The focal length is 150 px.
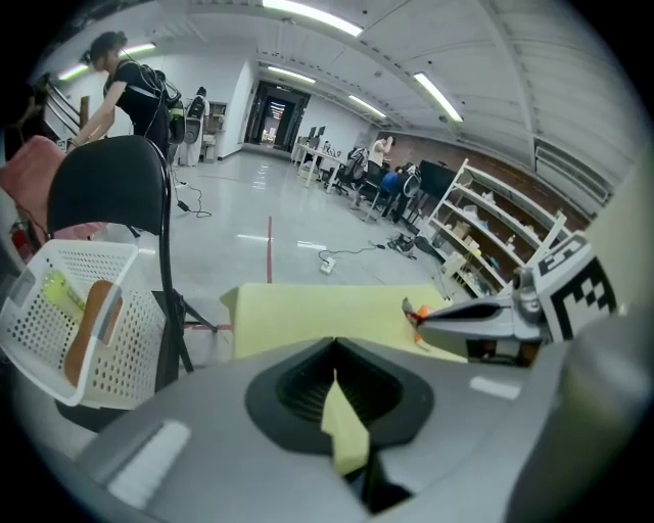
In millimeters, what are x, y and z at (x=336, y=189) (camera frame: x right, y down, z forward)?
(119, -1824, 3682)

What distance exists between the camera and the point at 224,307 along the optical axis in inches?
28.06

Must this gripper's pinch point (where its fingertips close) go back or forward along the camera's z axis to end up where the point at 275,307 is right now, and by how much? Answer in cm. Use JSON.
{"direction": "forward", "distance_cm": 27.9}

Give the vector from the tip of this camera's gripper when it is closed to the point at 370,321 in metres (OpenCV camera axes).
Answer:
(0.117, 0.142, 0.365)

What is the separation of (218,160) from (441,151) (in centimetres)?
538.2

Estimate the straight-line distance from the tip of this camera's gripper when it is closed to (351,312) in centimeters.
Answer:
38.6

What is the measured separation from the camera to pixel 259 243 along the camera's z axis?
1.189 metres

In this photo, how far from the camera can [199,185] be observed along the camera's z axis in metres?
1.549

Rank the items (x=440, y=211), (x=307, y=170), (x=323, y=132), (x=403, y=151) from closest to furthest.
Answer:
1. (x=323, y=132)
2. (x=440, y=211)
3. (x=307, y=170)
4. (x=403, y=151)

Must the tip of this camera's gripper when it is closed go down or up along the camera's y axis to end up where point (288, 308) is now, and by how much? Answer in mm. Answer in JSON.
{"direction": "down", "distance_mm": 77}

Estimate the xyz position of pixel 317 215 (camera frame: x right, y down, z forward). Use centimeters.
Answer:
(-20.0, -63.6, 204.6)

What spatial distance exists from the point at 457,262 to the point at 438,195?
1.687 meters

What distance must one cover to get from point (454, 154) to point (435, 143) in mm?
708

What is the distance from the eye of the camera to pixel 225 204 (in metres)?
1.428

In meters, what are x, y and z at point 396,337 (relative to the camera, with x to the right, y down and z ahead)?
(0.216, 0.254, 0.461)

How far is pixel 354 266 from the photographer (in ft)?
4.750

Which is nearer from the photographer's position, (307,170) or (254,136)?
(307,170)

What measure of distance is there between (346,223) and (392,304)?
1779mm

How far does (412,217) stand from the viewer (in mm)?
3650

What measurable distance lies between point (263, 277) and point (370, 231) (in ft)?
5.912

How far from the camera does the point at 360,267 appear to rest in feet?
4.847

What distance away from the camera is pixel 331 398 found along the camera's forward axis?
0.270 m

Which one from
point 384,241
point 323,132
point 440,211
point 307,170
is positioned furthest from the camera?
point 307,170

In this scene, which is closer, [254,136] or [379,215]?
[379,215]

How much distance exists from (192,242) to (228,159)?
3.275 metres

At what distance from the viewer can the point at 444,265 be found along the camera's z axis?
2.310 meters

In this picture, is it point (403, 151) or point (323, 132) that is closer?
point (323, 132)
